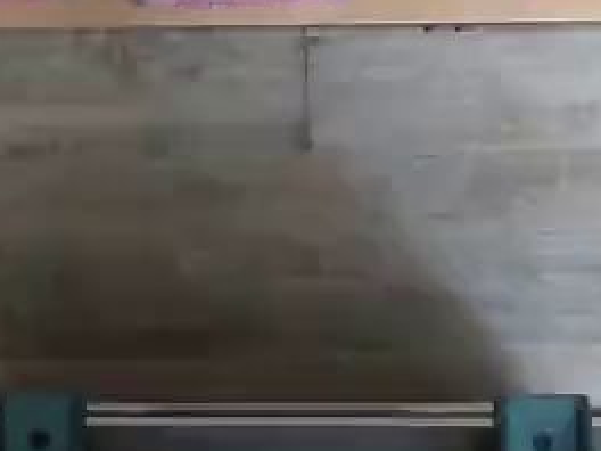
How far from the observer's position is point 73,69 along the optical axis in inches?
39.07

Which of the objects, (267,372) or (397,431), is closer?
(397,431)

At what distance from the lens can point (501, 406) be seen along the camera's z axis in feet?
2.134

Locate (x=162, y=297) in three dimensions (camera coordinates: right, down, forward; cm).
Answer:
(-10.1, 5.3, 99.7)

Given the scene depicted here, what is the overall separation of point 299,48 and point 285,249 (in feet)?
0.480

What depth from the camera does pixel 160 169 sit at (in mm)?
996

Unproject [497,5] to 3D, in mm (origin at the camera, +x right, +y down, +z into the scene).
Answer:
(131, -147, 931)

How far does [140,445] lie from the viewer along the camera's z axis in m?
0.670

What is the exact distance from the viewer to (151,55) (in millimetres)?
995

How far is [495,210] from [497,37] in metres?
0.125

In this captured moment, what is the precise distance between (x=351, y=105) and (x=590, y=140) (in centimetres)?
17.3

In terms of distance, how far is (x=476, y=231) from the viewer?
1007 millimetres

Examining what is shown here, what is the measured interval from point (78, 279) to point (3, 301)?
58mm

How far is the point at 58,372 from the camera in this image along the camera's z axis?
994mm

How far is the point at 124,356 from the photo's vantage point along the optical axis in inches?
39.22

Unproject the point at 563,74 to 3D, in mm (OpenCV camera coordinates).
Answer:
(188, -109, 1007)

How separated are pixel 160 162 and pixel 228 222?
66 mm

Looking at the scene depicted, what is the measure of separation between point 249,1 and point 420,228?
222mm

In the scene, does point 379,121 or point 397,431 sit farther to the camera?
point 379,121

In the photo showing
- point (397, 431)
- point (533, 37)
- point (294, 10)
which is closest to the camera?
point (397, 431)

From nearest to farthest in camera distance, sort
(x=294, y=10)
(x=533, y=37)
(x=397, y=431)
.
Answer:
(x=397, y=431) < (x=294, y=10) < (x=533, y=37)

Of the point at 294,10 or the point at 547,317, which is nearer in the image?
the point at 294,10

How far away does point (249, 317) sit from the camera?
1.000 meters
